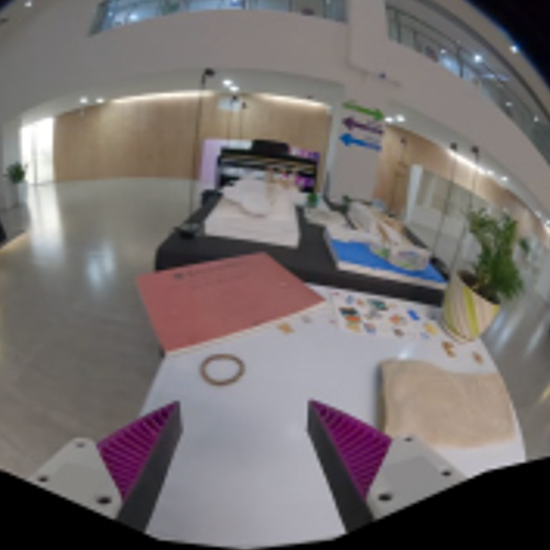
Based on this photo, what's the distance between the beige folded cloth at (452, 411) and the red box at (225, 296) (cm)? Approx. 51.3 cm.
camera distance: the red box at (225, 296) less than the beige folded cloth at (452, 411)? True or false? False.
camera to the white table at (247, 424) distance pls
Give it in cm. Approx. 33.0 cm.
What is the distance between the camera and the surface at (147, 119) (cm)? Approx. 447.3 cm.
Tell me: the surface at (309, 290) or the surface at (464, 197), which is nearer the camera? The surface at (309, 290).
